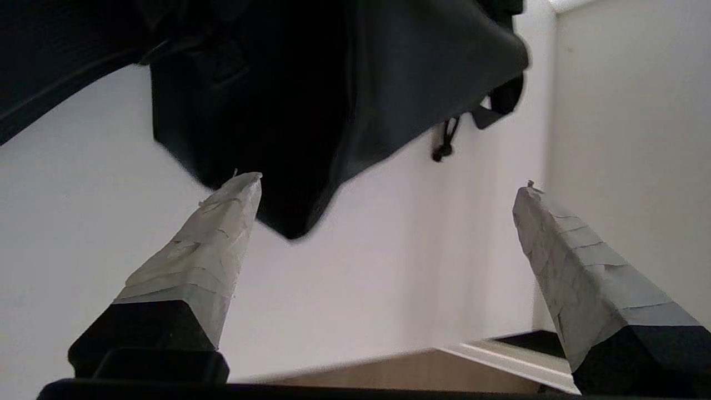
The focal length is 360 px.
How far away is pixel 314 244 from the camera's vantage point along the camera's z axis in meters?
0.210

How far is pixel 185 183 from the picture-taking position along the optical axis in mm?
161

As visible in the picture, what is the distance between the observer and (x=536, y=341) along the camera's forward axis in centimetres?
43.5
